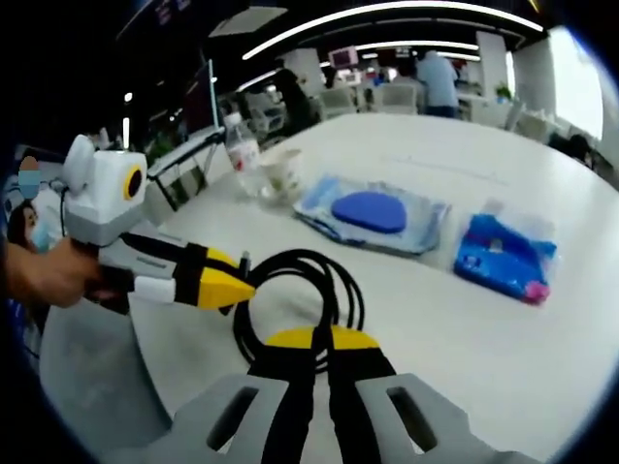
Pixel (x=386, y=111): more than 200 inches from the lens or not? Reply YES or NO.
NO.
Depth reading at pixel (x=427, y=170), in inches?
It's about 13.4 inches away.
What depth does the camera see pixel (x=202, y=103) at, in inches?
That's 20.4 inches.
